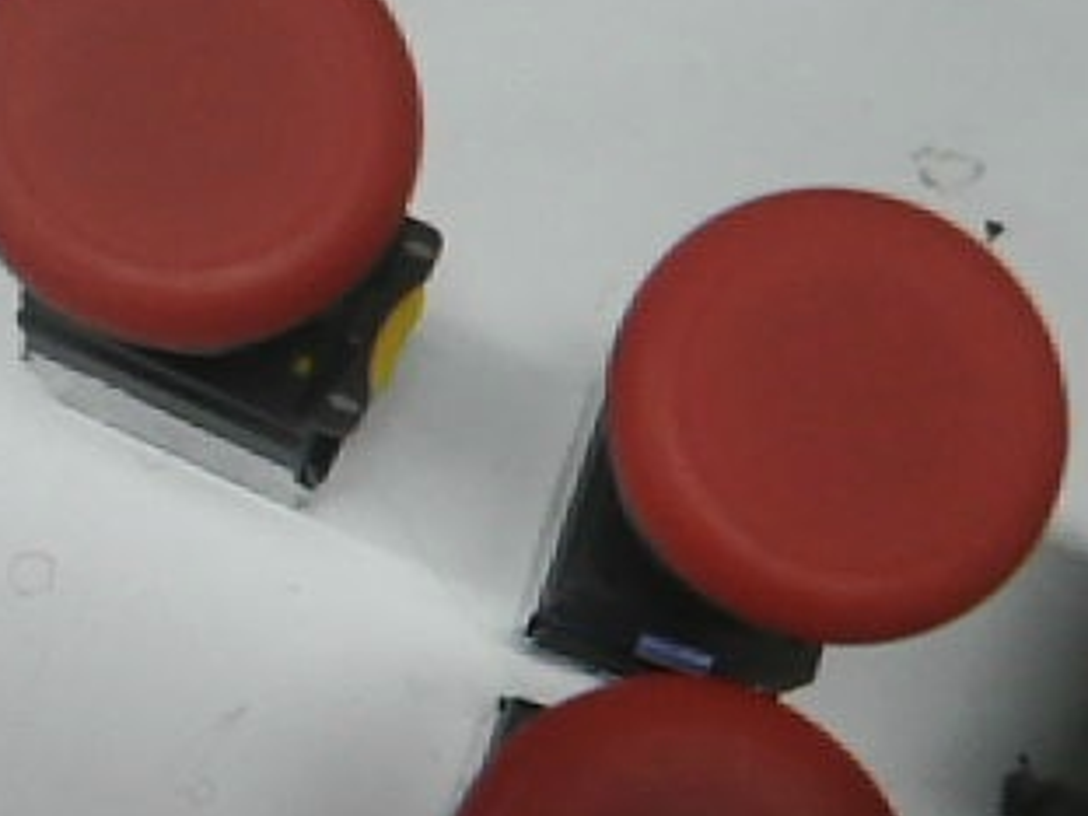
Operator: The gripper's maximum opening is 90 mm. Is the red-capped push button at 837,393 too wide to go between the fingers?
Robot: no
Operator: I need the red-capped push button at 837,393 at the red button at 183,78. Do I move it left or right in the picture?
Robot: left
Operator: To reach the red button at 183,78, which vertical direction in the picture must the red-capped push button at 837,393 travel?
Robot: up
